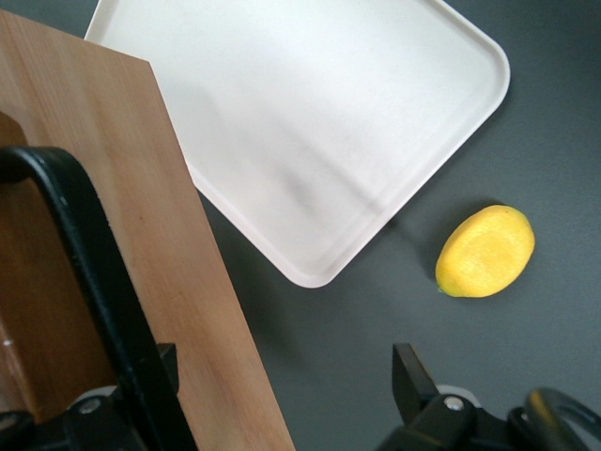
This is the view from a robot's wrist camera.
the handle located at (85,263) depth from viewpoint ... 101 mm
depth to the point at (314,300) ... 376 mm
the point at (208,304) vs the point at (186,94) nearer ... the point at (208,304)
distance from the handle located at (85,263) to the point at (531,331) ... 341 mm
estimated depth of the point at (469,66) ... 286 mm
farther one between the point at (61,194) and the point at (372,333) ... the point at (372,333)
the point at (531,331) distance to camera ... 310 mm
